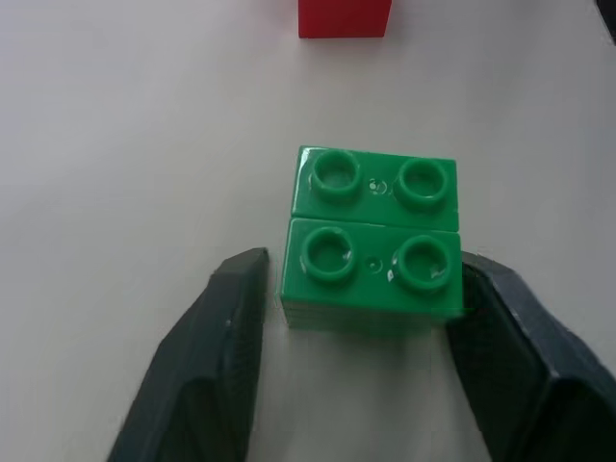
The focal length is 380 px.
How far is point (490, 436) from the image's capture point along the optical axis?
0.240ft

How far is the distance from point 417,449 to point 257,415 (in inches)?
1.47

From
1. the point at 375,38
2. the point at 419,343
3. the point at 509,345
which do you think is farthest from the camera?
the point at 375,38

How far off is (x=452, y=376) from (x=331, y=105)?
87 mm

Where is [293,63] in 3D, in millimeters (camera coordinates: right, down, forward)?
(-5, -58, 130)

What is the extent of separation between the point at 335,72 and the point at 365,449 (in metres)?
0.112

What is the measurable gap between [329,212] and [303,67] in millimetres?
72

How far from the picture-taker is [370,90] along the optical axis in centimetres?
12.5

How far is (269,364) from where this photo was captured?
0.088m

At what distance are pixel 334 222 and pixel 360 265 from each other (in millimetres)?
11

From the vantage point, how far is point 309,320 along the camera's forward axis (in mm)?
78

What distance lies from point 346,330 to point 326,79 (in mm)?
85

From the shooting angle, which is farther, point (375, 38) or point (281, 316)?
point (375, 38)

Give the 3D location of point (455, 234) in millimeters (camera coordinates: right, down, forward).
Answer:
(31, 0, 79)

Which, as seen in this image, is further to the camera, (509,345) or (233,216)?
(233,216)

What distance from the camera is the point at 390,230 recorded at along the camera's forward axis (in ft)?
0.257

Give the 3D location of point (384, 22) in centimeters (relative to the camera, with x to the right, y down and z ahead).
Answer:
(2.6, -7.1, 12.7)

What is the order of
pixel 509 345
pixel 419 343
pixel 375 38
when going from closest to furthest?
1. pixel 509 345
2. pixel 419 343
3. pixel 375 38

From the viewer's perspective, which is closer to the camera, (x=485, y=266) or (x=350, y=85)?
(x=485, y=266)

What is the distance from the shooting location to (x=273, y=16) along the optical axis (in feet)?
0.448

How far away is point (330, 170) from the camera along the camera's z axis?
85 mm

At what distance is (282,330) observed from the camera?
91 mm

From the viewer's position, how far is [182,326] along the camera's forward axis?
72mm
